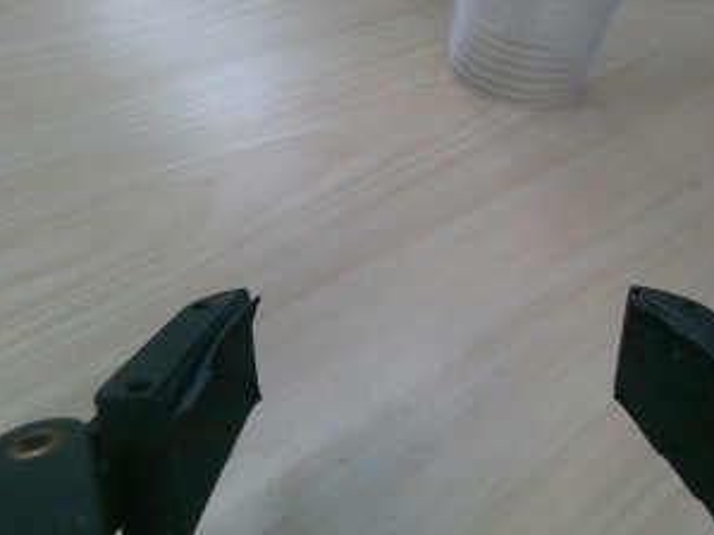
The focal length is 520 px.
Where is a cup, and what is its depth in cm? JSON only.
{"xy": [521, 46], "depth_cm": 21.9}
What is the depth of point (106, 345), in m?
0.152
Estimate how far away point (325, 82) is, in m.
0.237
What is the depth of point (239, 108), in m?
0.220
